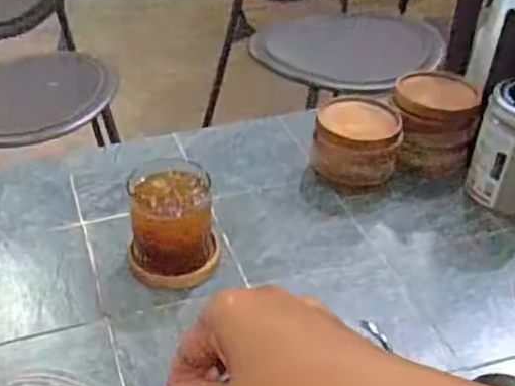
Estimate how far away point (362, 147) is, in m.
0.735
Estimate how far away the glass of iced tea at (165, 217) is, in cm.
67.0
